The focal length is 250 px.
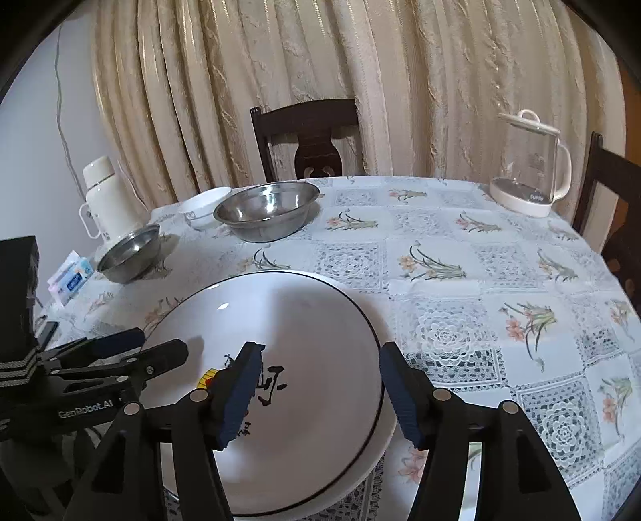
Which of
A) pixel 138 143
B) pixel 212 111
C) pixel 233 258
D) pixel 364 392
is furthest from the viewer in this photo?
pixel 138 143

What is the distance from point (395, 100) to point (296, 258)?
533mm

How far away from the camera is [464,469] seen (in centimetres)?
4.1

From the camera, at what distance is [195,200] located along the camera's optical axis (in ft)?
1.481

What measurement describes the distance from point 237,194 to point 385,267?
287mm

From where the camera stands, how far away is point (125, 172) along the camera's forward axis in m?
0.831

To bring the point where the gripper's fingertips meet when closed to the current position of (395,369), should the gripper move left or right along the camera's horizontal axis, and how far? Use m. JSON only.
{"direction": "right", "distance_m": 0.027}

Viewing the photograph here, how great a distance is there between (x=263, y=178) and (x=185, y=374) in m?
0.817

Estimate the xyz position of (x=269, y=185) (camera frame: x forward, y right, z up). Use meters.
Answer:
(0.406, -0.092, 0.170)

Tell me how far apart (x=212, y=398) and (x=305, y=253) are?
259mm

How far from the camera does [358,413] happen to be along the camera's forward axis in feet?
0.385

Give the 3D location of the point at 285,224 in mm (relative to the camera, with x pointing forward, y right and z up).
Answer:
(327, -49, 79)

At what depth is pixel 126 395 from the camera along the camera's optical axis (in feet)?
0.275

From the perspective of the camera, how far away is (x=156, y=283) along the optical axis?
31.8cm

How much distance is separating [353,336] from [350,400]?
0.042m

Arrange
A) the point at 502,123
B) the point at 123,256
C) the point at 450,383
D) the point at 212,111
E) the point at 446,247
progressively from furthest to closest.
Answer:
the point at 212,111
the point at 502,123
the point at 123,256
the point at 446,247
the point at 450,383

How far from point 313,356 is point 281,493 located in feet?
0.316

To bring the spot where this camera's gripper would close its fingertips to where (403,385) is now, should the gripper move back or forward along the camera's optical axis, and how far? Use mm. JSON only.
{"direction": "back", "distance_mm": 50}

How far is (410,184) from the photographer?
46.5cm

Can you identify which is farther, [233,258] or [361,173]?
[361,173]

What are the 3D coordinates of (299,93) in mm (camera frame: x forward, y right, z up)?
(628, -75, 614)

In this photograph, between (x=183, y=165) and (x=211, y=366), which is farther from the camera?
(x=183, y=165)

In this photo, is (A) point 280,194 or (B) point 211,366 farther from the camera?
(A) point 280,194

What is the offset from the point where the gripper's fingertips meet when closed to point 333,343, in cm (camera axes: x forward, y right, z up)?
(3.4, 0.6, -0.5)

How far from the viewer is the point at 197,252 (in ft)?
1.214

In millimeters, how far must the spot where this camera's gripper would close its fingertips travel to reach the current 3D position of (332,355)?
32

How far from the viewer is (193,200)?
0.449 meters
